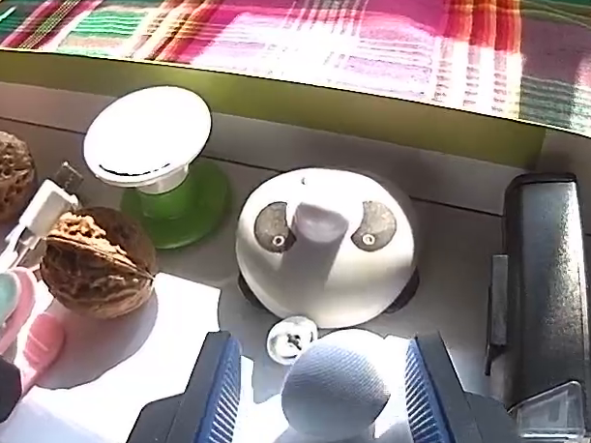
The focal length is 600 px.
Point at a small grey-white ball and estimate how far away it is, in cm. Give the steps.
Pixel: (334, 386)
Edges: (281, 391), (387, 380)
Span in pixels = √((387 - 281)² + (391 - 380)²) = 107 px
Physical span ≈ 2.1 cm
Distance = focal length · physical span / span in pixels = 600 · 2.1 / 107 = 11.8 cm
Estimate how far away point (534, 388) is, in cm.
10.2
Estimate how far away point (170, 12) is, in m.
0.249
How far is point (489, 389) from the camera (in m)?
0.127
